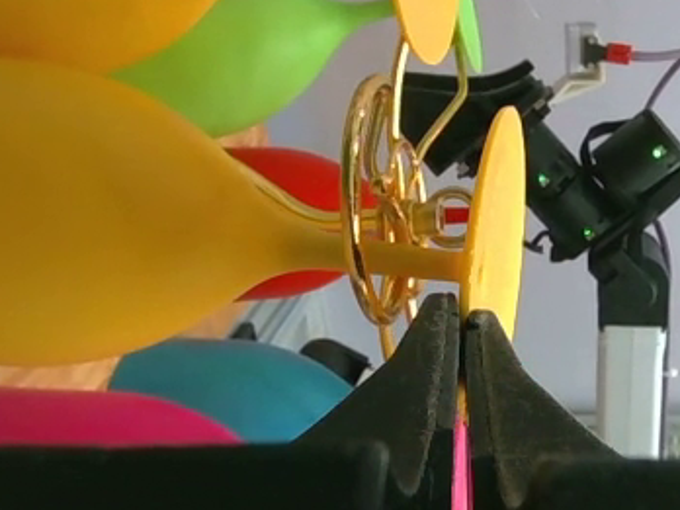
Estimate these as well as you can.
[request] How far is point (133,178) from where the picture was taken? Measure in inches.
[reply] about 7.1 in
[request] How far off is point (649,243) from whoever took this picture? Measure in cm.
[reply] about 59.5 cm
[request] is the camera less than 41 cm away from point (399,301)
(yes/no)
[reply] yes
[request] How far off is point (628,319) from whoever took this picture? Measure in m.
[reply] about 0.610 m
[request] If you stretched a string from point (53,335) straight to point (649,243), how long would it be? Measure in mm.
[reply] about 515 mm
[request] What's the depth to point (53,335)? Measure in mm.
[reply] about 190 mm
